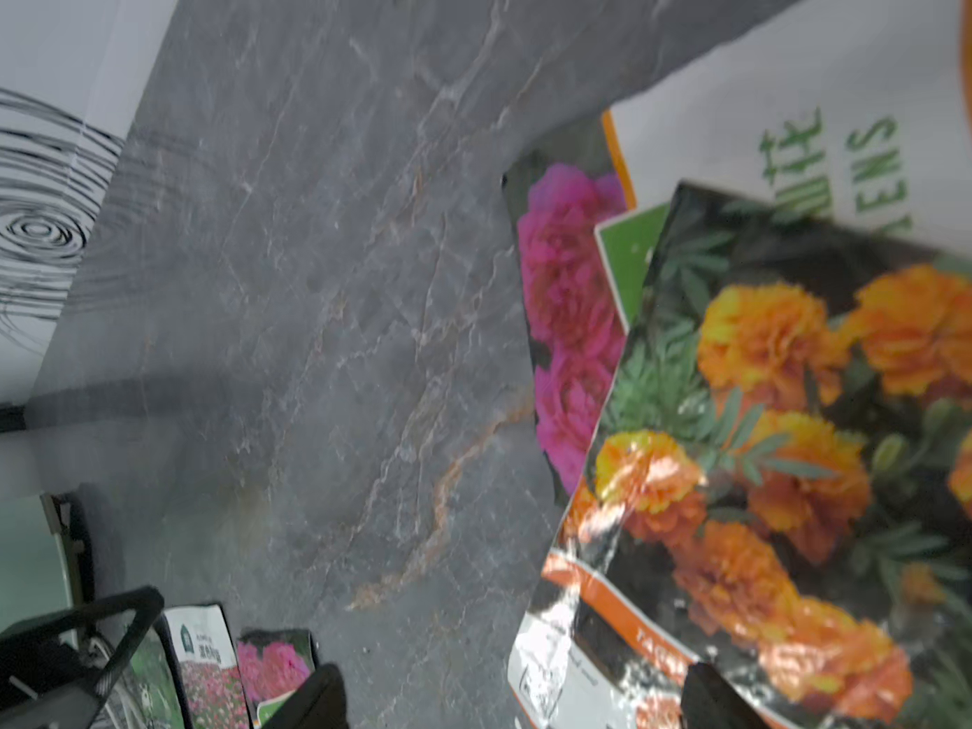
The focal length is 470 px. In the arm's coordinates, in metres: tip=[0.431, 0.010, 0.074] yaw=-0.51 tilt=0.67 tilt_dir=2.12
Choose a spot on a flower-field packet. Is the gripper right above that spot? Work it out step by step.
Flower-field packet: at (882, 508)
Spot straight below the gripper: (627, 573)
Gap right in the picture ≈ 0.057 m
Gap up in the picture ≈ 0.031 m
Picture right, in the arm's axes = (cos(yaw), sin(yaw)) = (cos(-0.51), sin(-0.51)) = (0.873, -0.488)
Picture up, in the arm's axes = (-sin(yaw), cos(yaw)) = (0.488, 0.873)
Move = gap right · picture right + gap up · picture up = 0.057 · (0.873, -0.488) + 0.031 · (0.488, 0.873) = (0.065, -0.001) m
New position = tip + move = (0.431, 0.010) + (0.065, -0.001) = (0.496, 0.009) m
Length of the move = √(0.065² + (-0.001)²) = 0.065 m
Lined up (within 0.02 m)? 0.065 ≥ 0.02, so no
